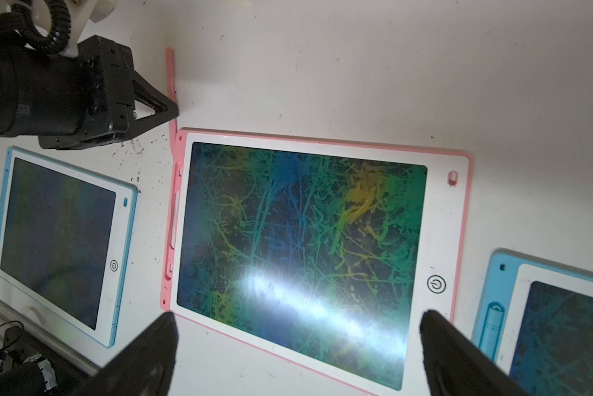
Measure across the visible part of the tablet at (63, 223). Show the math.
Physical size ≈ 21.0 cm
Edge pixels: (49, 322), (72, 166)
Apparent size = √((72 - 49)² + (322 - 166)²) = 158 px
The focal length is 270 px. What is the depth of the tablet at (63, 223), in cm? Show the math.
Distance from the camera = focal length × physical size / apparent size = 270 × 21.0 / 158 = 35.9 cm
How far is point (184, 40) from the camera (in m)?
0.297
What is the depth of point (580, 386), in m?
0.173
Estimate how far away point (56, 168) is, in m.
0.368
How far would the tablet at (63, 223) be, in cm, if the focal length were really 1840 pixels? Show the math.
Distance from the camera = focal length × physical size / apparent size = 1840 × 21.0 / 158 = 244.6 cm
